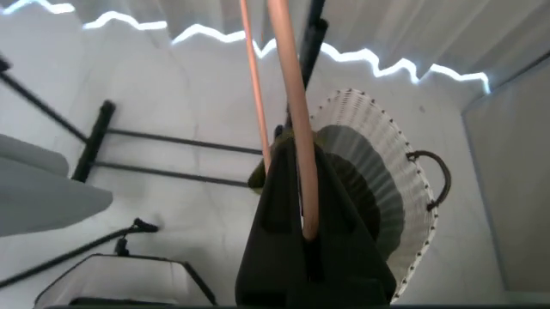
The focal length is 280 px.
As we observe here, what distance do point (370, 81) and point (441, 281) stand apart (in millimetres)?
907

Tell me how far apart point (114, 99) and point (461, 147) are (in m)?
1.558

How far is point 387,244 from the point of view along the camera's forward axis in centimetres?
81.3

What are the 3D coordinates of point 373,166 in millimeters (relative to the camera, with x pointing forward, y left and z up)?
(909, -327, -40)

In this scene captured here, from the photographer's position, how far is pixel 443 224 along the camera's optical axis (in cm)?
111.6

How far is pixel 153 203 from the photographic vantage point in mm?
1031

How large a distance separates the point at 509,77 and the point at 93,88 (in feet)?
5.914

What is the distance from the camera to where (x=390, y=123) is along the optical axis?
74.8 centimetres

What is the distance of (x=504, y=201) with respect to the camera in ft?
3.579

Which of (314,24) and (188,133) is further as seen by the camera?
(188,133)

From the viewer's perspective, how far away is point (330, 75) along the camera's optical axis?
52.08 inches

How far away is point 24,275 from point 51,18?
112.2 centimetres

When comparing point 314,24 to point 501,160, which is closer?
point 314,24

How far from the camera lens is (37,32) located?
123.6 centimetres

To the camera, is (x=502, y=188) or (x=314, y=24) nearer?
(x=314, y=24)

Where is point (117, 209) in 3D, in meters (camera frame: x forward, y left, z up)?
(1.010, 0.580, -0.208)

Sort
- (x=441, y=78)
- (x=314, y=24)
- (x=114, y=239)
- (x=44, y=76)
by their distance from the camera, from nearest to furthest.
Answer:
(x=314, y=24), (x=114, y=239), (x=44, y=76), (x=441, y=78)

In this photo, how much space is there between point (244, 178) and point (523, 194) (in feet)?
3.467

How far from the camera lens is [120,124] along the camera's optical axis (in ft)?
3.701

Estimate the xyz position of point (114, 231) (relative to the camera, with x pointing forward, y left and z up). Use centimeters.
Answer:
(98.3, 57.5, -28.0)

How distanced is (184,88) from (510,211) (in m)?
1.423

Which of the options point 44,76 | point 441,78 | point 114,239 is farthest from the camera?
point 441,78

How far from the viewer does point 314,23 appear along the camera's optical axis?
437 mm
